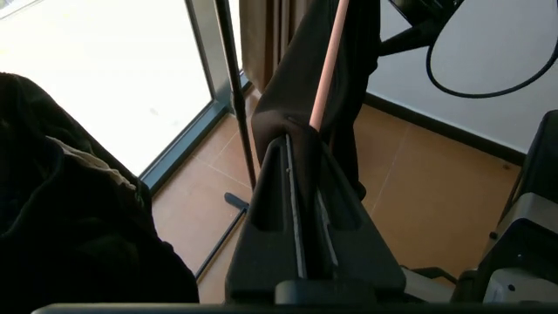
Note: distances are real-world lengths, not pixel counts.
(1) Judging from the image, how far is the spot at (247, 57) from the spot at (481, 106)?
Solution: Approximately 1.15 m
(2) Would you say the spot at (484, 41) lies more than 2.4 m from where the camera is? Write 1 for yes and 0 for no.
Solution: 0
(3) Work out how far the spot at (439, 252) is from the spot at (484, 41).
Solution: Approximately 0.87 m
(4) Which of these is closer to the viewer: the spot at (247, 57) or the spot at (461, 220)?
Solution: The spot at (461, 220)
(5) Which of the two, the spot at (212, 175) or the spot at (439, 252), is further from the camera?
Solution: The spot at (212, 175)
